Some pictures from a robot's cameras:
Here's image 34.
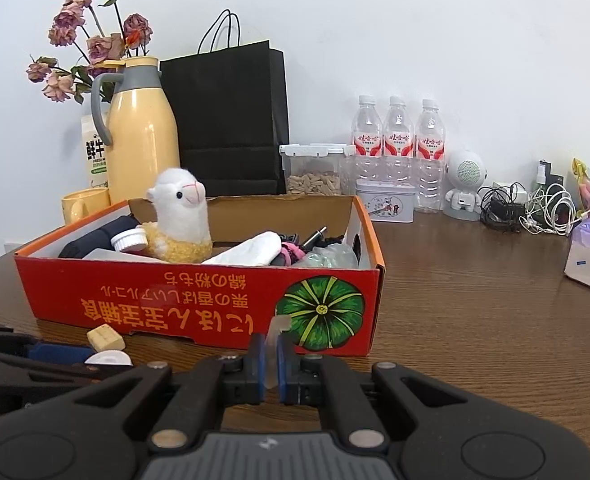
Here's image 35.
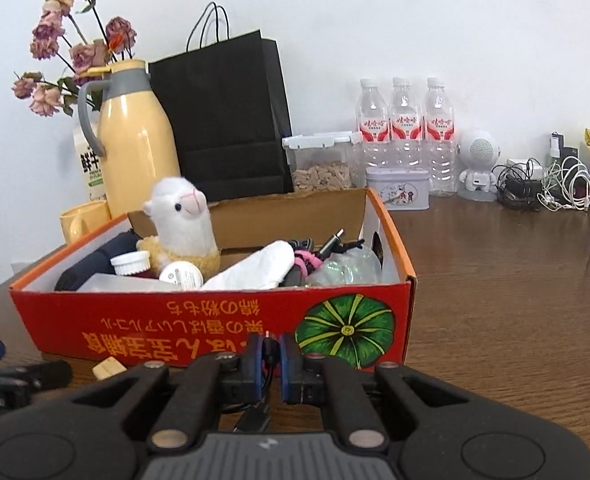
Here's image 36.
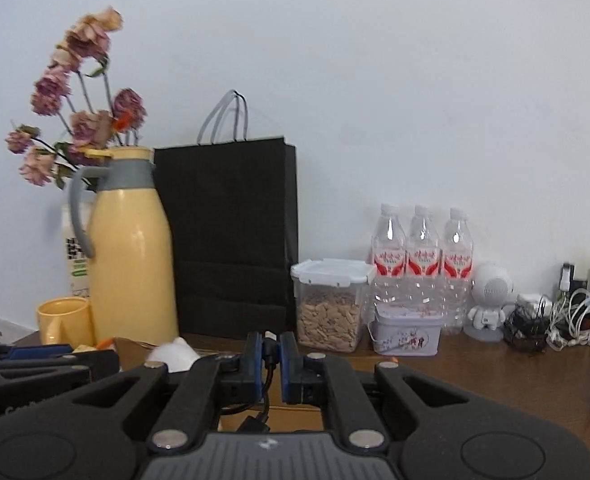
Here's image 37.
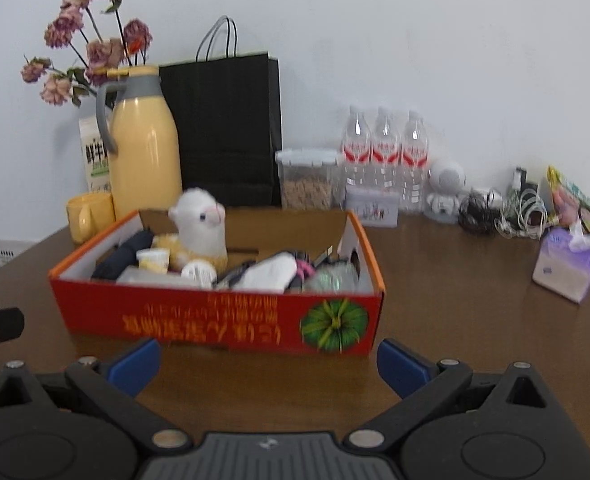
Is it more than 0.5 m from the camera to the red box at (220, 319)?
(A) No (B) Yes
(A)
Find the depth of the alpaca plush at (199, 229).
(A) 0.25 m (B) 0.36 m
(B)
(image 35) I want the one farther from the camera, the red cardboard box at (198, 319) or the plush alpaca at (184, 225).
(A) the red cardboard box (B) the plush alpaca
(B)
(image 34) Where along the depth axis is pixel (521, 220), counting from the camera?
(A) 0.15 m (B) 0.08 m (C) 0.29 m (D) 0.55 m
(D)
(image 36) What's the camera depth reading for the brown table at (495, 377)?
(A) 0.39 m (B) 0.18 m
(A)
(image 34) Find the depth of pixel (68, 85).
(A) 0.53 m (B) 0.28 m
(A)
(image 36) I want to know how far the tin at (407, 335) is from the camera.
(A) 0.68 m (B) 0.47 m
(B)
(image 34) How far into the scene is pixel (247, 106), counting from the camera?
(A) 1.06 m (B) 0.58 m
(B)
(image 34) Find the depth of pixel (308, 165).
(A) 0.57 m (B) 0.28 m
(A)
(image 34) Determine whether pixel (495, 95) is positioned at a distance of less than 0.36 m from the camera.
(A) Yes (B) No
(B)
